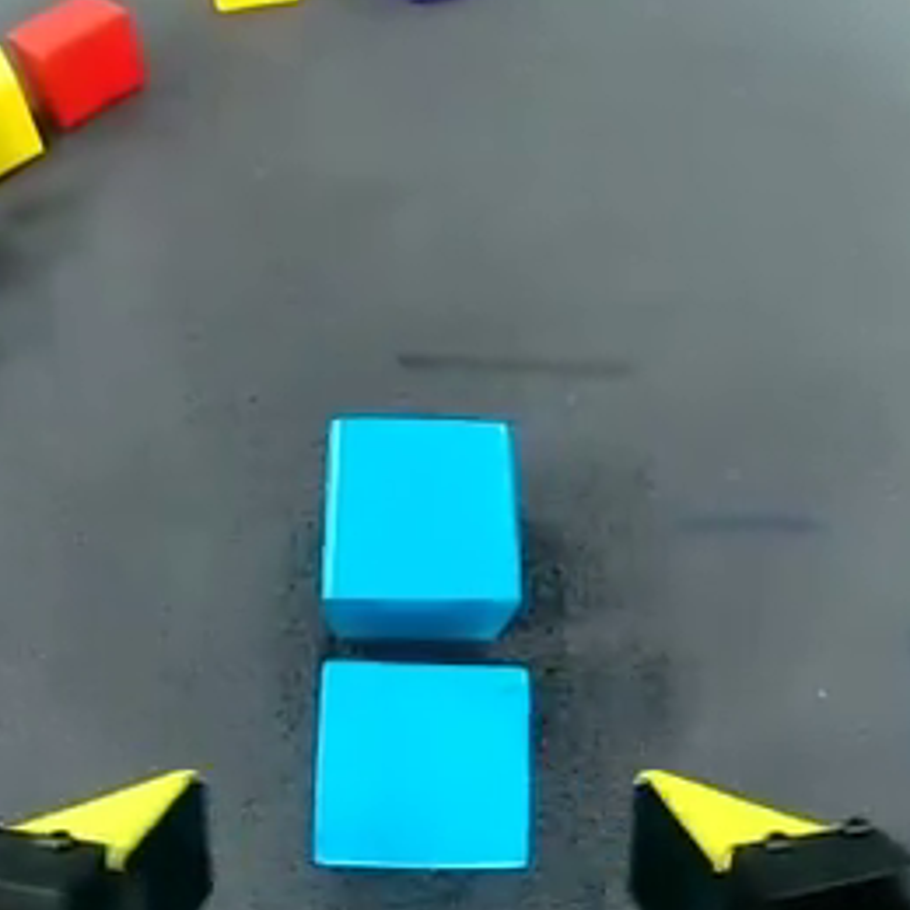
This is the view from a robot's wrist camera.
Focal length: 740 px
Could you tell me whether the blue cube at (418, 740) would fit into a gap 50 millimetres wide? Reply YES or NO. YES
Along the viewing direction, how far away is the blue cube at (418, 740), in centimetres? 10.0
